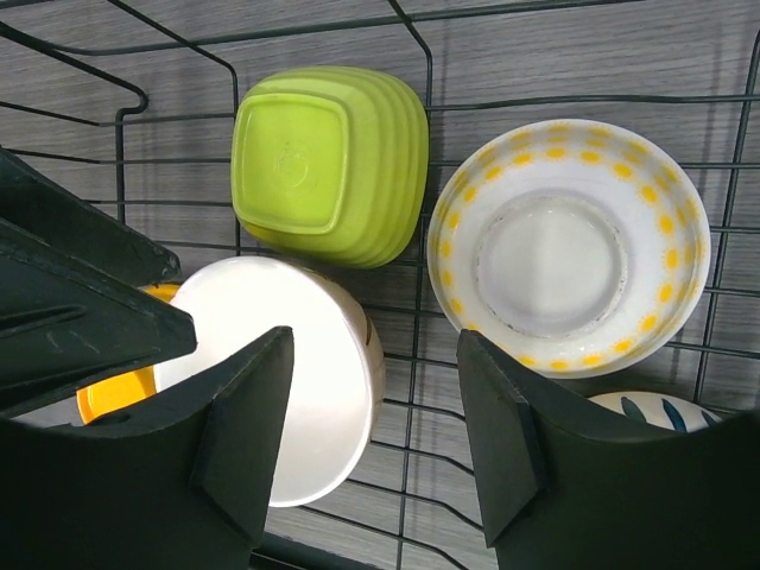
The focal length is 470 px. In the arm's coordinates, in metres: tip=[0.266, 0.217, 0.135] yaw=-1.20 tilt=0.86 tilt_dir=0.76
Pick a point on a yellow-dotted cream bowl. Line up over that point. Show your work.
Yellow-dotted cream bowl: pixel (568, 238)
Going straight down, the gripper lands at: (434, 311)
Error right in the image ≈ 0.056 m
Error up in the image ≈ 0.033 m
Image right, in the arm's axes = (cos(yaw), sin(yaw)) = (cos(-1.20), sin(-1.20)) = (0.362, -0.932)
Image up, in the arm's axes = (-sin(yaw), cos(yaw)) = (0.932, 0.362)
Move = error right * image right + error up * image up = 0.056 * (0.362, -0.932) + 0.033 * (0.932, 0.362) = (0.051, -0.040) m
Target = tip + move = (0.266, 0.217) + (0.051, -0.040) = (0.317, 0.177) m
Length of the move = sqrt(0.051^2 + (-0.040)^2) = 0.065 m
Lined up to begin with (within 0.02 m)? 0.065 >= 0.02, so no
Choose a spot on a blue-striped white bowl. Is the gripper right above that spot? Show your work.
Blue-striped white bowl: pixel (669, 412)
Going straight down, the gripper lands at: (434, 311)
Error right in the image ≈ 0.096 m
Error up in the image ≈ -0.035 m
Image right, in the arm's axes = (cos(yaw), sin(yaw)) = (cos(-1.20), sin(-1.20)) = (0.362, -0.932)
Image up, in the arm's axes = (-sin(yaw), cos(yaw)) = (0.932, 0.362)
Move = error right * image right + error up * image up = 0.096 * (0.362, -0.932) + (-0.035) * (0.932, 0.362) = (0.002, -0.102) m
Target = tip + move = (0.266, 0.217) + (0.002, -0.102) = (0.268, 0.115) m
Length of the move = sqrt(0.002^2 + (-0.102)^2) = 0.102 m
Lined up (within 0.02 m)? 0.102 >= 0.02, so no
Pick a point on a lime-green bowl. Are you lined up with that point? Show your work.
Lime-green bowl: pixel (330, 139)
Going straight down, the gripper lands at: (434, 311)
Error right in the image ≈ -0.041 m
Error up in the image ≈ 0.074 m
Image right, in the arm's axes = (cos(yaw), sin(yaw)) = (cos(-1.20), sin(-1.20)) = (0.362, -0.932)
Image up, in the arm's axes = (-sin(yaw), cos(yaw)) = (0.932, 0.362)
Move = error right * image right + error up * image up = -0.041 * (0.362, -0.932) + 0.074 * (0.932, 0.362) = (0.054, 0.065) m
Target = tip + move = (0.266, 0.217) + (0.054, 0.065) = (0.320, 0.282) m
Length of the move = sqrt(0.054^2 + 0.065^2) = 0.085 m
Lined up (within 0.02 m)? 0.085 >= 0.02, so no
